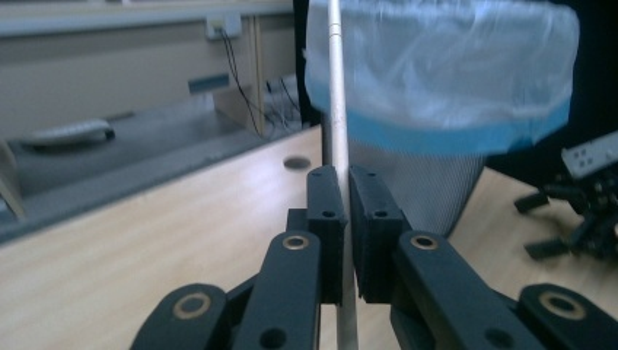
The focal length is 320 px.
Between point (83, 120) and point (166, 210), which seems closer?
point (166, 210)

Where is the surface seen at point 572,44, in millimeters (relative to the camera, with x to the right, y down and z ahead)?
(204, -101, 244)

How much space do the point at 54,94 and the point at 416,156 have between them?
4.636ft

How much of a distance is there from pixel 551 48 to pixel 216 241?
0.390 m

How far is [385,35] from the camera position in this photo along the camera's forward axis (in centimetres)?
23.5

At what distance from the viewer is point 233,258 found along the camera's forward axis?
15.01 inches

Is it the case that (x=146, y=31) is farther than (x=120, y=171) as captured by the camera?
No

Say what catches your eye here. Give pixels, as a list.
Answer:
- stick [335, 88]

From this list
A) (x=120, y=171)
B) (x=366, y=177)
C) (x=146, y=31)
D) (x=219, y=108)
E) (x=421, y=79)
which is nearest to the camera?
(x=366, y=177)

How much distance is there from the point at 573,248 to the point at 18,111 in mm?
1610

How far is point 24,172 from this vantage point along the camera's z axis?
153.6 centimetres

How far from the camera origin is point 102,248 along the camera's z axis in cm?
38.7

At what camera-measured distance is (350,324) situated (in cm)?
8.5

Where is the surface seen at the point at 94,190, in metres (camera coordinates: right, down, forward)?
(-0.986, 0.069, 1.437)

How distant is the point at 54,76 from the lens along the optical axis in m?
1.167

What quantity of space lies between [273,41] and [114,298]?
1.582 metres

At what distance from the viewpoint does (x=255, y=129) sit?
6.219 feet

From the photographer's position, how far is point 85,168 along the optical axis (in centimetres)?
158.3
